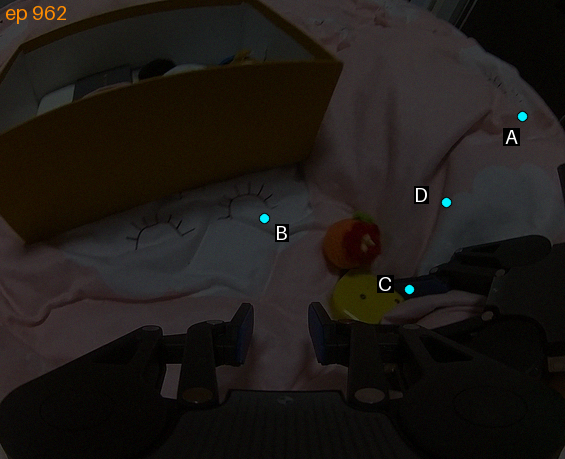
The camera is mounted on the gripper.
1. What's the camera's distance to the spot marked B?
~10 in
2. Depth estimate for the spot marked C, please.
~9 in
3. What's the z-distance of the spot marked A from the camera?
~9 in
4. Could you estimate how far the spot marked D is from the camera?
~9 in
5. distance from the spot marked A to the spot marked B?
~12 in
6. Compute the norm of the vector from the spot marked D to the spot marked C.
~3 in
